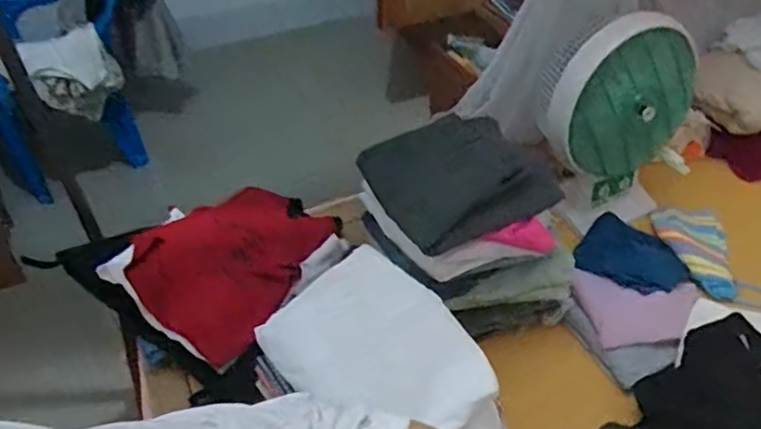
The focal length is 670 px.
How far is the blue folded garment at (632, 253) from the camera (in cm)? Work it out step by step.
Opposite edges: (589, 227), (689, 281)
Physical size ≈ 20.9 cm
Size in the image = √((689 − 589)² + (281 − 227)²) = 114 px
Distance = focal length × physical size ÷ size in the image = 670 × 20.9 ÷ 114 = 122.8 cm
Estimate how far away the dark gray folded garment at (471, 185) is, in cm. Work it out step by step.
Opposite edges: (386, 214), (534, 154)
Physical size ≈ 24.8 cm
Size in the image = √((534 − 386)² + (214 − 154)²) = 160 px
Distance = focal length × physical size ÷ size in the image = 670 × 24.8 ÷ 160 = 103.8 cm
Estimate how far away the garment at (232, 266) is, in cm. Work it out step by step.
Opposite edges: (271, 191), (166, 328)
Physical size ≈ 31.7 cm
Size in the image = √((271 − 166)² + (328 − 191)²) = 173 px
Distance = focal length × physical size ÷ size in the image = 670 × 31.7 ÷ 173 = 122.8 cm
